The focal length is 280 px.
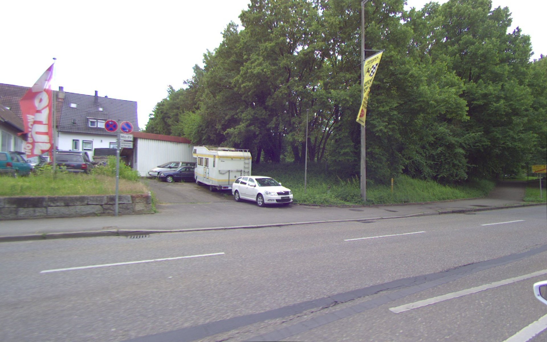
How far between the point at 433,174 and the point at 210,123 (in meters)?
22.6

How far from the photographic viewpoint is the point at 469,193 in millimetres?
22769

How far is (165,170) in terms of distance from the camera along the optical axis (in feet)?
78.7

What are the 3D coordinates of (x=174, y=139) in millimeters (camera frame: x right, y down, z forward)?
(-10305, -3281, 28609)

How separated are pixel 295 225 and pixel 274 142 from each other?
1870 centimetres

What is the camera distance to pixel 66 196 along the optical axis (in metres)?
9.27

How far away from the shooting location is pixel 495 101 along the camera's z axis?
22.3m

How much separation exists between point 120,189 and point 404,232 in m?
9.89

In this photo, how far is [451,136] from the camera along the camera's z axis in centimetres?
2333

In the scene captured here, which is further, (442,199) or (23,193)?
(442,199)

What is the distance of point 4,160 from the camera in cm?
1261

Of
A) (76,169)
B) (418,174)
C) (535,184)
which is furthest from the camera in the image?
(535,184)

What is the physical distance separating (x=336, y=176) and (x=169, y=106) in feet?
122

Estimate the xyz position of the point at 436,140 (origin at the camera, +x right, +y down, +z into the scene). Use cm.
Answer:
(1397, -273, 2429)

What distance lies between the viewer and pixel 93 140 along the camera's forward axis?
3981 centimetres

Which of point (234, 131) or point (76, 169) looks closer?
point (76, 169)

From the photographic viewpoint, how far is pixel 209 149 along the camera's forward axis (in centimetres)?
1904

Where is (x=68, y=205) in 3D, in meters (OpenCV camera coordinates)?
(-6.85, 1.02, 9.30)

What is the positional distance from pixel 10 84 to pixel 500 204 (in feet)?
184

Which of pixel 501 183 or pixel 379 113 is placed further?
pixel 501 183

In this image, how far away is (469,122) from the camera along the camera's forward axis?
24.4 metres

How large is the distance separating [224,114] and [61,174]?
1187 centimetres

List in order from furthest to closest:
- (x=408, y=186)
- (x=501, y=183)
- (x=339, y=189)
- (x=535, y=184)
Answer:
(x=501, y=183), (x=535, y=184), (x=408, y=186), (x=339, y=189)
